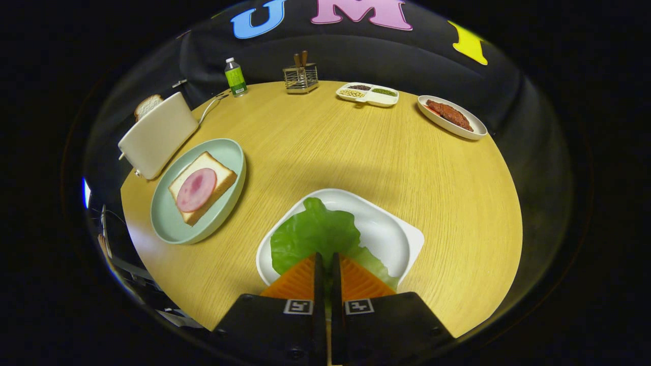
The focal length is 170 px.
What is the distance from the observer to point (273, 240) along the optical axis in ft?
0.515

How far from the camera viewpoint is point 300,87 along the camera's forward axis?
387mm

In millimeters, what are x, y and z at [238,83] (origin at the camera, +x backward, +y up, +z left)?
(-424, 453, 344)

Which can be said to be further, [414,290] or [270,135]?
[270,135]

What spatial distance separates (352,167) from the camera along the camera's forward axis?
233 mm

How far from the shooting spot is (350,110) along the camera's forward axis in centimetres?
34.0

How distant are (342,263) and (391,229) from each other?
7.5 cm

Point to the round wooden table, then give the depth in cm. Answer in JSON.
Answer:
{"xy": [325, 152], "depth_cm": 25.4}

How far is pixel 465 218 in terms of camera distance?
0.573 feet

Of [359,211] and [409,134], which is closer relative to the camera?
[359,211]

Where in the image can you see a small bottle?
(235, 77)

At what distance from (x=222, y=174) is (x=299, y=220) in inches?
5.81

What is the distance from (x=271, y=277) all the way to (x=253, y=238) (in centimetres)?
5.9

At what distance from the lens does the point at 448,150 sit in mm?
259

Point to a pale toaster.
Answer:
[157,134]

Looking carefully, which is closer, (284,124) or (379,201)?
(379,201)

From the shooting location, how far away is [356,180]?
219 mm

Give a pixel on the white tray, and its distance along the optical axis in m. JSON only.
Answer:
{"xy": [391, 234], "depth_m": 0.167}

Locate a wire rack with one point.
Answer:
(301, 79)

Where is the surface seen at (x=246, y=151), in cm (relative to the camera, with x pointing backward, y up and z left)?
(-26.6, 7.8, 15.1)

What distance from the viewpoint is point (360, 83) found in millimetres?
419

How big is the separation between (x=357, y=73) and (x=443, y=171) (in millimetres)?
527

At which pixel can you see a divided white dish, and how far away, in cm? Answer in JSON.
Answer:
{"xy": [367, 94], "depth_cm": 35.7}
